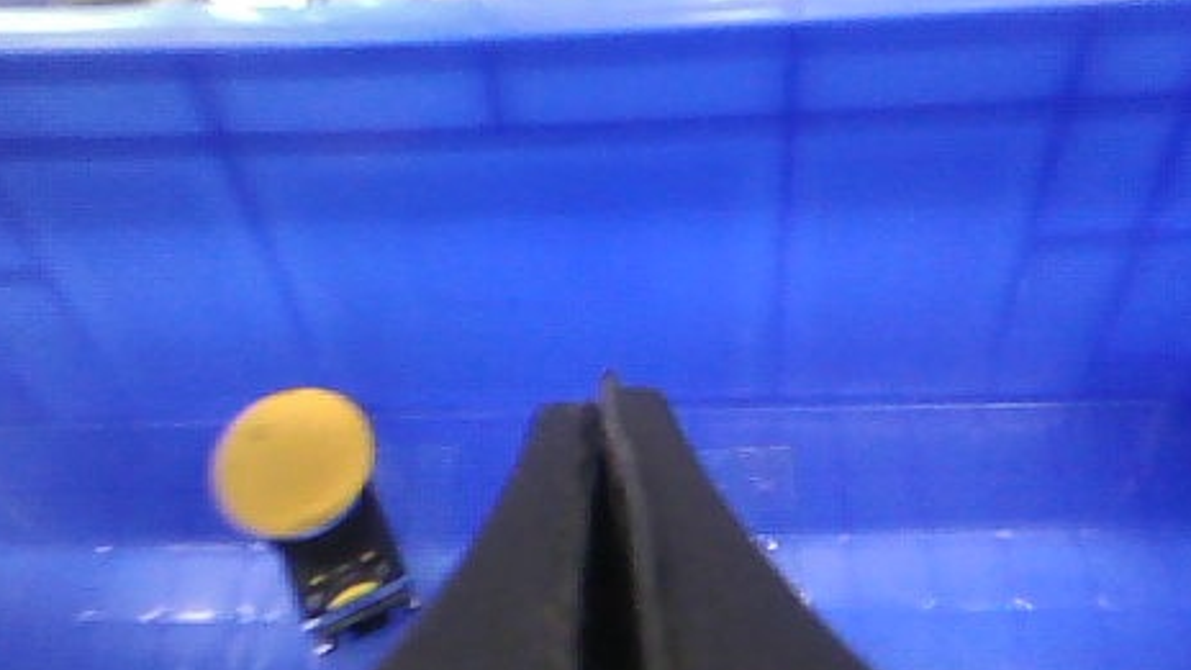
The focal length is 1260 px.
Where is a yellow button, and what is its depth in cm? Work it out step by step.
Position in the image: (291, 460)
Edges: (211, 463), (373, 463)
Apparent span = 373 - 211 = 162 px
Physical span ~ 4.0 cm
Distance from the camera = focal length * physical span / apparent span = 1260 * 4.0 / 162 = 31.1 cm
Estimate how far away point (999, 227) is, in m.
0.331
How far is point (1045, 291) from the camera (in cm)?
35.0
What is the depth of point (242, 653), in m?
0.357
